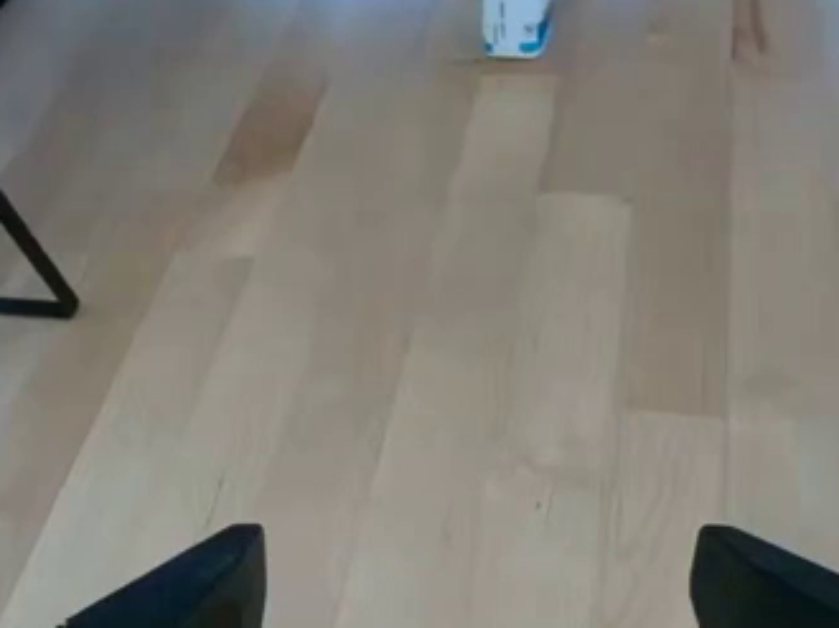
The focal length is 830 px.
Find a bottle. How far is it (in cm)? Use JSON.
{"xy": [527, 6], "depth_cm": 46.5}
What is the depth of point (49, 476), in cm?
37.5
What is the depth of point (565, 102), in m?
0.47
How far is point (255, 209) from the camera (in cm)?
45.4
